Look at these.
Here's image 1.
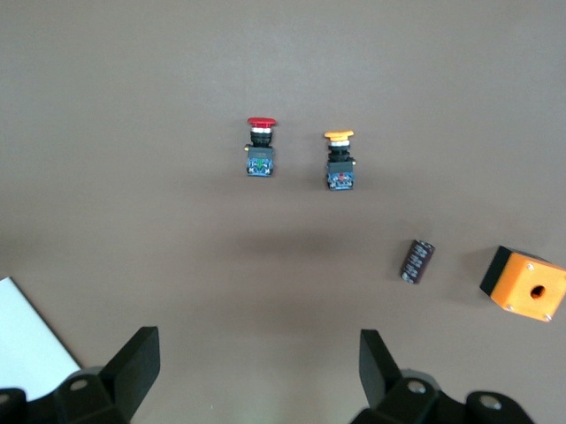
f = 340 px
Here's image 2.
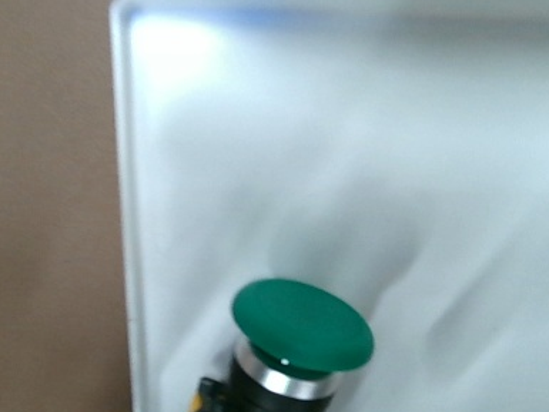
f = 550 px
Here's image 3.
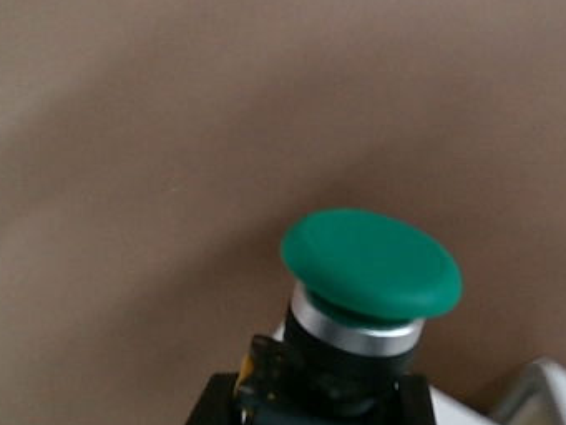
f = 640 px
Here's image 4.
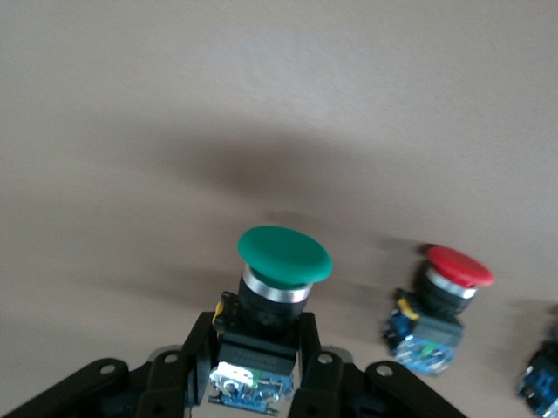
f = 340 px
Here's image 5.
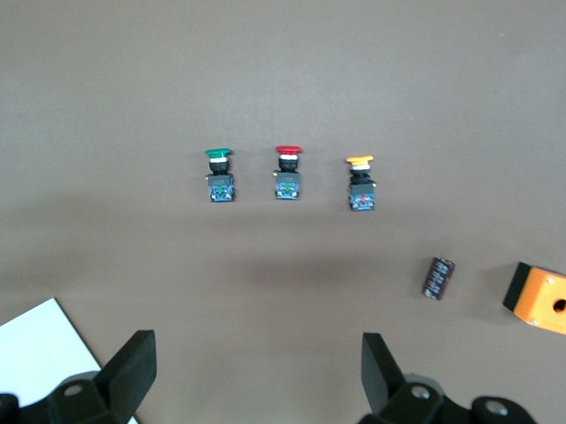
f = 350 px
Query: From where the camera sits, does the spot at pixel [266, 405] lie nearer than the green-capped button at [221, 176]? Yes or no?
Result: No
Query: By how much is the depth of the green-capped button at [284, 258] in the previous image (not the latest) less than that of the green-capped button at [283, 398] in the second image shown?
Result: 50 millimetres
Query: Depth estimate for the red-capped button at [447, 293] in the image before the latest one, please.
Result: 206 millimetres
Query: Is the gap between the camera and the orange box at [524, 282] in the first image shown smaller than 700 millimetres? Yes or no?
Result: Yes
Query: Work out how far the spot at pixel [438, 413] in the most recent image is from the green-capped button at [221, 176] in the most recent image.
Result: 464 millimetres
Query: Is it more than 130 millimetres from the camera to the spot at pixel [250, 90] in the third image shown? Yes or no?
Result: Yes
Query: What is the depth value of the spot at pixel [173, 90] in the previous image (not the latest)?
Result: 200 millimetres
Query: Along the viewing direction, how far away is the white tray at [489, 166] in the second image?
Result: 213 millimetres
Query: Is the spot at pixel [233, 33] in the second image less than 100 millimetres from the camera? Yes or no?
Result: No
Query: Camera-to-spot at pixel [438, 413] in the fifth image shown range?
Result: 97 millimetres
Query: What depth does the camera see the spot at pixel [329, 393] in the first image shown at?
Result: 599 millimetres
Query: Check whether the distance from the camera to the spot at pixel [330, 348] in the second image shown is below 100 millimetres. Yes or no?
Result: No
